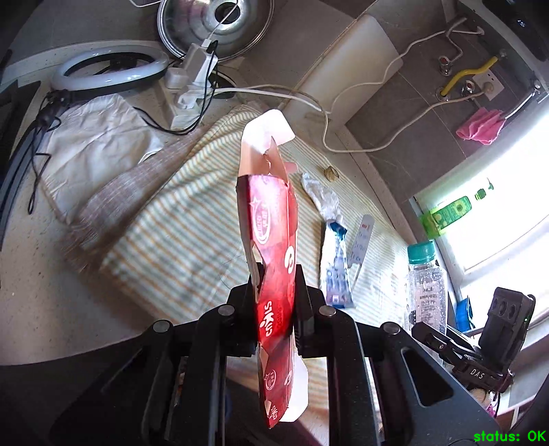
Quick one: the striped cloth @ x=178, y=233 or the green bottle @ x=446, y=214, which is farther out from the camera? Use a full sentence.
When the green bottle @ x=446, y=214 and the striped cloth @ x=178, y=233 are compared by camera distance, the farther is the green bottle.

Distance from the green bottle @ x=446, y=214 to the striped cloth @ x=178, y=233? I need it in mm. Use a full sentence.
The distance from the striped cloth @ x=178, y=233 to the green bottle @ x=446, y=214 is 672 mm.

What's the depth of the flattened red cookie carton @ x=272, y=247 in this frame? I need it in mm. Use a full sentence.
The range from the camera to the flattened red cookie carton @ x=272, y=247 is 72 mm.

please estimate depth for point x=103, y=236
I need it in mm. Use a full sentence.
From where the picture was taken, point x=103, y=236 is about 161 mm away.

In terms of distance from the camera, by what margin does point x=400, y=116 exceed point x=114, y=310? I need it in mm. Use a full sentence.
The distance from the camera to point x=400, y=116 exceeds that to point x=114, y=310 by 366 mm.

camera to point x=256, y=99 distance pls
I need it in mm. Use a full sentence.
Point x=256, y=99 lies at roughly 444 mm from the camera.

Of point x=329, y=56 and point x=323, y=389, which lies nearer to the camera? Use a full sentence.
Between point x=329, y=56 and point x=323, y=389, the one that comes first in depth is point x=323, y=389.

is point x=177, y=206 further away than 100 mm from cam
yes

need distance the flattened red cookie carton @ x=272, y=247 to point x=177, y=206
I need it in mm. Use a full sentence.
The real-world distance between the flattened red cookie carton @ x=272, y=247 and point x=177, y=206 is approximately 184 mm.

